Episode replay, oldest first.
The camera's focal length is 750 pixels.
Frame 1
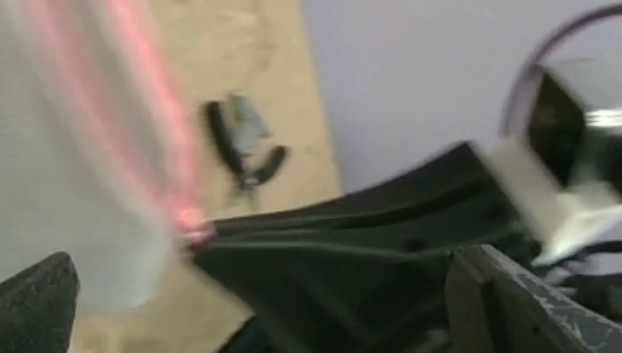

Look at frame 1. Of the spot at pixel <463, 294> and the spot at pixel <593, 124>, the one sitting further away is the spot at pixel <593, 124>.
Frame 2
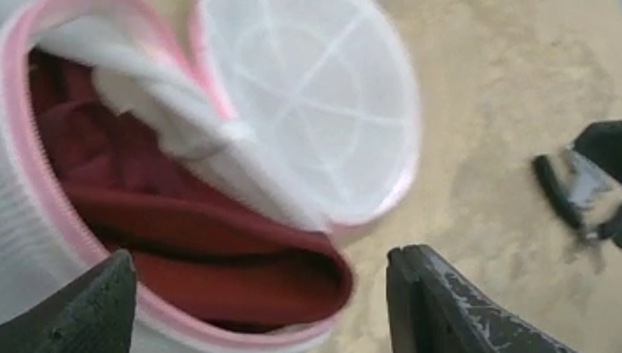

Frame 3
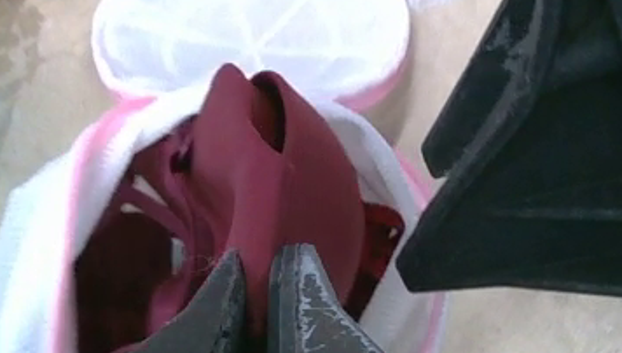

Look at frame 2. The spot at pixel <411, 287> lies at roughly 12.9 cm from the camera.
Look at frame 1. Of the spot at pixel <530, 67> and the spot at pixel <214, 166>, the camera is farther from the spot at pixel <530, 67>.
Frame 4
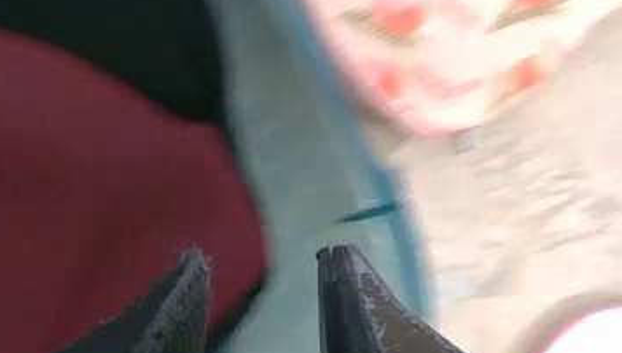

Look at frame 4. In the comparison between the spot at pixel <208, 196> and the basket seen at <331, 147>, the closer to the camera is the spot at pixel <208, 196>.
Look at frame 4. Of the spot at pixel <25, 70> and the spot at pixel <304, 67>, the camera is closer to the spot at pixel <25, 70>.
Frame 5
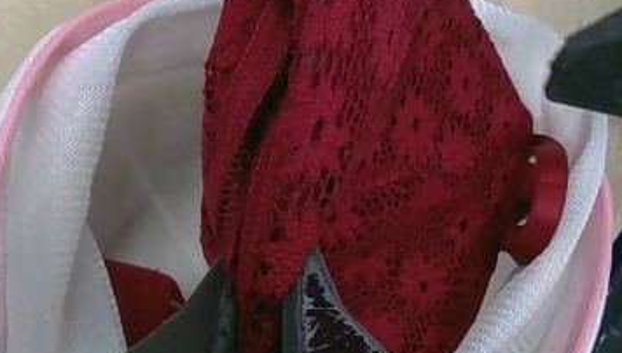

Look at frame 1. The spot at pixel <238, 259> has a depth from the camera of 26.7 cm.
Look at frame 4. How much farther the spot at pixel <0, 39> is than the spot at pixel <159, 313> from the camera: 5.3 cm.
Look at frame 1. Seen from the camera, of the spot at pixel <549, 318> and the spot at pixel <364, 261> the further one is the spot at pixel <364, 261>.
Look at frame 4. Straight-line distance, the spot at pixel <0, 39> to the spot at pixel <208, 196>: 6.2 cm.
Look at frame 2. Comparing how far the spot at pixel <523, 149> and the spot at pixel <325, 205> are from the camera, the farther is the spot at pixel <523, 149>.
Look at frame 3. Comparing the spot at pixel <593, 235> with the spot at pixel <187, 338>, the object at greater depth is the spot at pixel <593, 235>.
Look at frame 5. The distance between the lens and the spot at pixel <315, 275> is 12.4 cm.
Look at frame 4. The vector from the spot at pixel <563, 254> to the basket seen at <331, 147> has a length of 18.8 cm.
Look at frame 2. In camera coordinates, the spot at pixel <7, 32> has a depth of 19.0 cm.
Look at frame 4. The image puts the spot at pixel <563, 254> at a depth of 37.3 cm.
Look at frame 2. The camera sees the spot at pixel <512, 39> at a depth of 55.9 cm.
